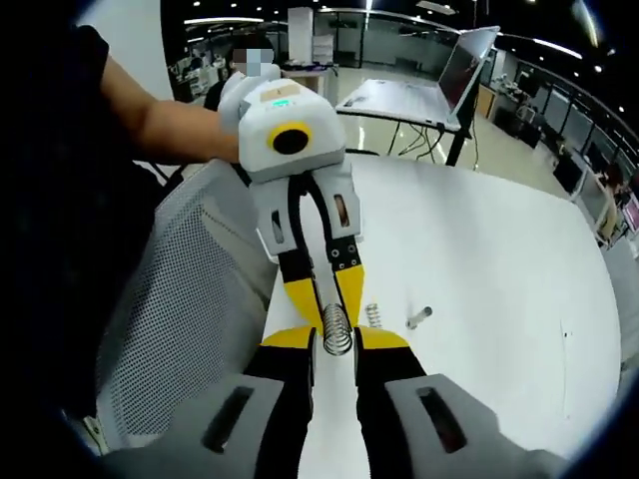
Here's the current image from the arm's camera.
the spot at x=434, y=240 distance from lens (mm) = 343
more remote of the spot at x=333, y=370 and the spot at x=413, y=90 = spot at x=413, y=90
camera range to the spot at x=367, y=161 (mm) = 499
Euclidean the spot at x=333, y=370–the spot at x=458, y=217 (mm) = 371
the spot at x=404, y=214 depth from viewpoint (mm) = 385
